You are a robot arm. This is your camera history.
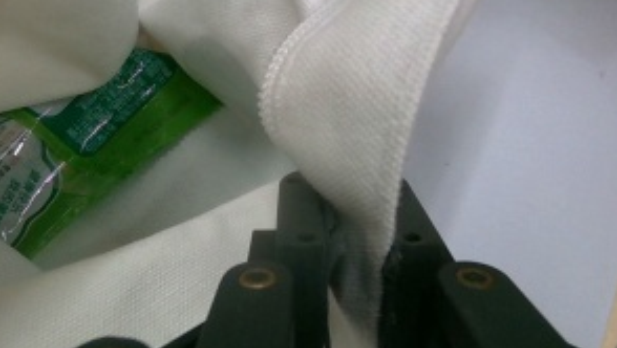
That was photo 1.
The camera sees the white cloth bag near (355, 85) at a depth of 3.1 inches.
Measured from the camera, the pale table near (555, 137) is 8.6 inches away.
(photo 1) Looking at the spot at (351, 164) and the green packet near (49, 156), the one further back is the green packet near (49, 156).
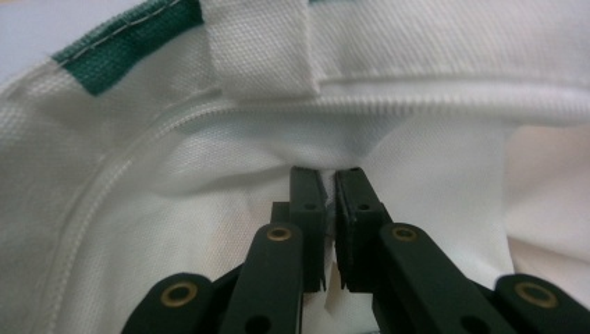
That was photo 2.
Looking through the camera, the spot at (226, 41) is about 3.3 inches away.
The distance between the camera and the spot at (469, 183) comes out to 5.2 inches.
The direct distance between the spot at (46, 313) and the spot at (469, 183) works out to 6.6 inches.
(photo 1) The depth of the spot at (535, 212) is 7.7 inches.
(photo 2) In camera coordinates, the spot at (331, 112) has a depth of 3.6 inches.
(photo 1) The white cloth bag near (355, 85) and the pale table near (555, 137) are 6.9 inches apart.
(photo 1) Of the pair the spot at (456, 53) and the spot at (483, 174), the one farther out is the spot at (456, 53).
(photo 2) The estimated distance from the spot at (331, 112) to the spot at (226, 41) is 1.4 inches.
